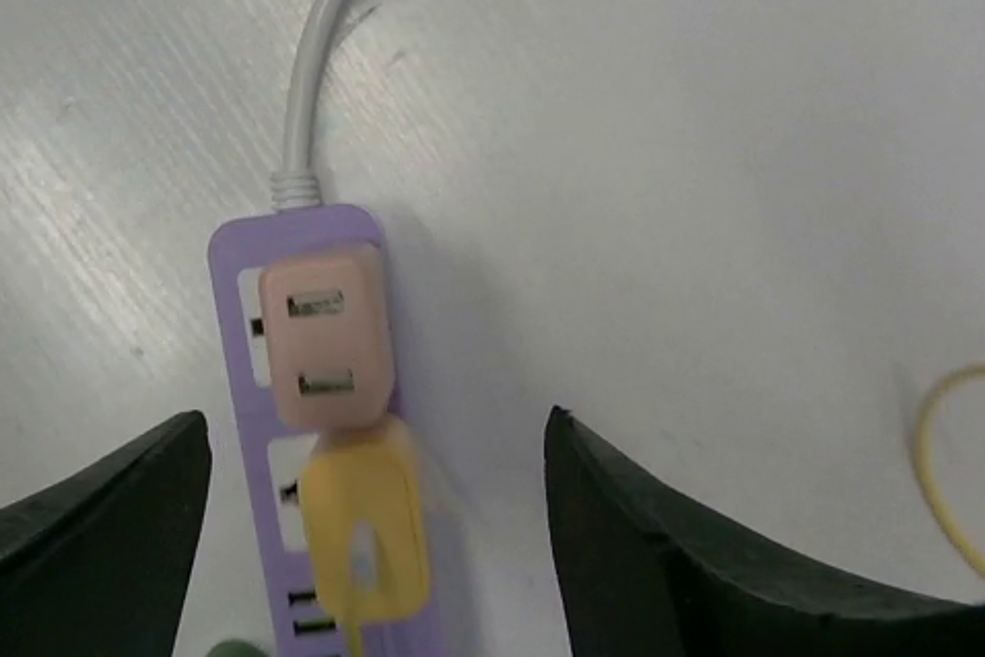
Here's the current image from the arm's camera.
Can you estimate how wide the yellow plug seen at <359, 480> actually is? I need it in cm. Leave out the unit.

2.8

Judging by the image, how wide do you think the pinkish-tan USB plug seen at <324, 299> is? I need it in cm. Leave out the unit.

2.8

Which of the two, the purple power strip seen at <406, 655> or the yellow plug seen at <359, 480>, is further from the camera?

purple power strip

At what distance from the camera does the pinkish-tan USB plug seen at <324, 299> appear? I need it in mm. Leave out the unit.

181

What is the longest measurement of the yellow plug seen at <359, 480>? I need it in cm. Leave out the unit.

4.6

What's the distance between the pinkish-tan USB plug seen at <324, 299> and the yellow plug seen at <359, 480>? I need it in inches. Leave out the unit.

1.7

